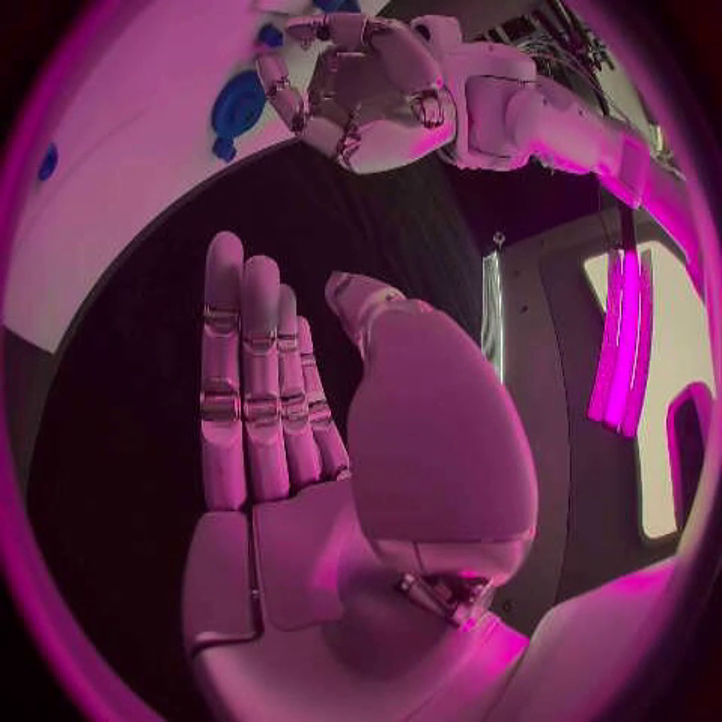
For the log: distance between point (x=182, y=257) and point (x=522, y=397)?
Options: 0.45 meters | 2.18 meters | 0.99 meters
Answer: 2.18 meters
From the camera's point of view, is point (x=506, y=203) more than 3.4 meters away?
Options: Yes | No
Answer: No
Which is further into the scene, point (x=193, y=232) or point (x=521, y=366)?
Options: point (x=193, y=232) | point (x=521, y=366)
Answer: point (x=521, y=366)
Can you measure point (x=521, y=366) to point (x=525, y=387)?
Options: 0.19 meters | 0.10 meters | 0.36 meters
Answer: 0.19 meters
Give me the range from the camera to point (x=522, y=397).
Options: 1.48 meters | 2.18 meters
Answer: 1.48 meters
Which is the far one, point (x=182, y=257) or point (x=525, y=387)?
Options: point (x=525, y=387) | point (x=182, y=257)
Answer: point (x=525, y=387)
